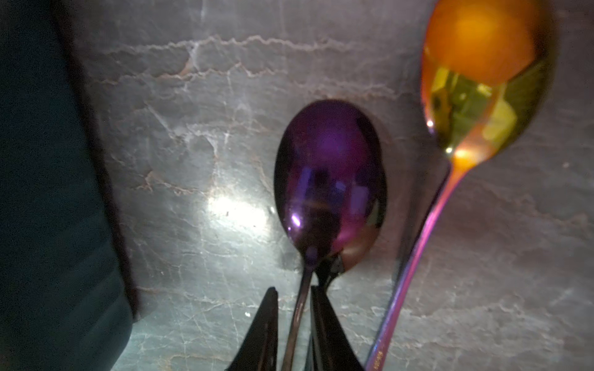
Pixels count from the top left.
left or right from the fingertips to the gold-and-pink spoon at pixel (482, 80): right
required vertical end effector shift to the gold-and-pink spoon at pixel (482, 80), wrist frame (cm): 9 up
